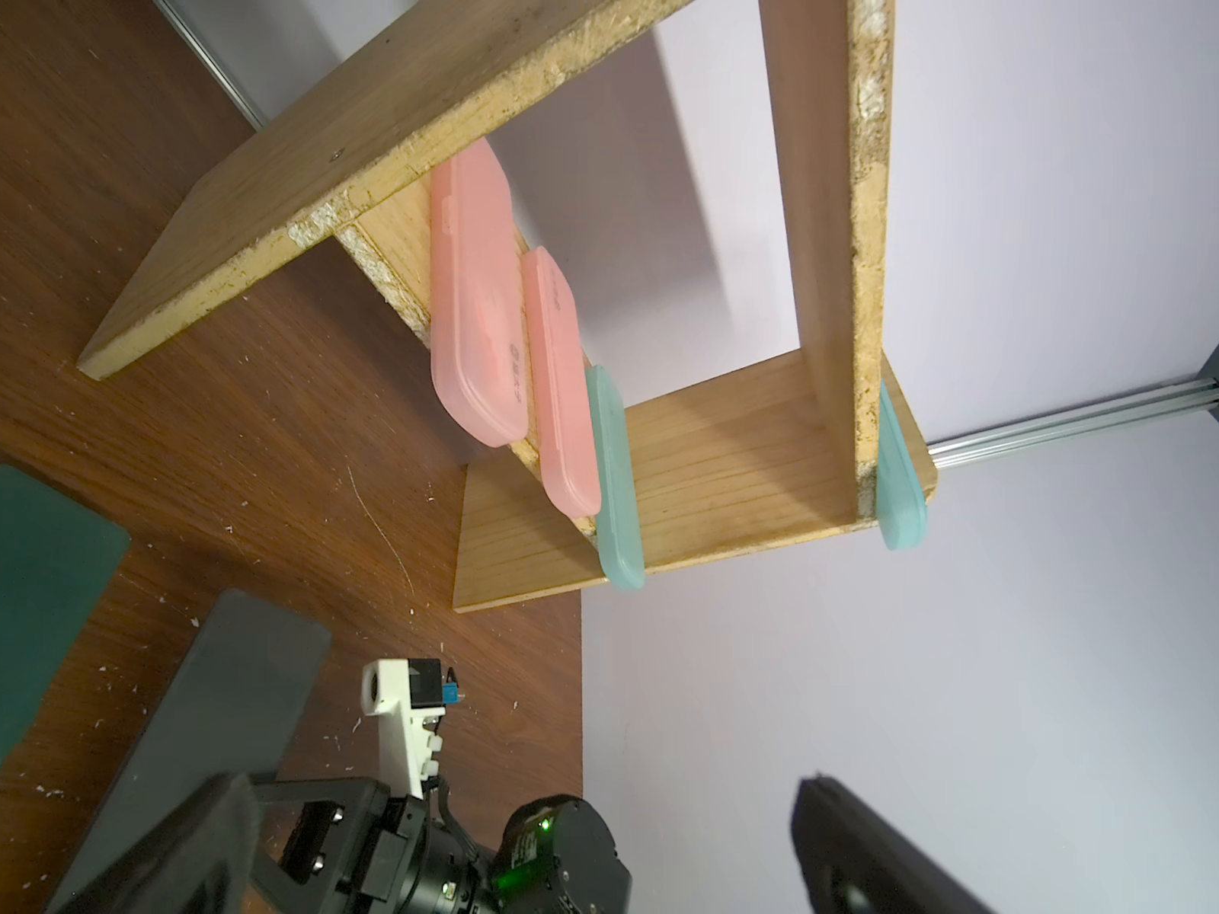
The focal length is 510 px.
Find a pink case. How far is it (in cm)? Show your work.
Location: (561, 391)
Edge pixels: (541, 247), (575, 517)
Size in pixels = √((575 − 541)² + (517 − 247)²) = 272 px
Actual size ≈ 21.3 cm
Distance = focal length × actual size / size in pixels = 510 × 21.3 / 272 = 39.9 cm
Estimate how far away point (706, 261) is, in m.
0.611
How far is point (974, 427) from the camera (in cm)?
79.4
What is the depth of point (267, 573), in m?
0.398
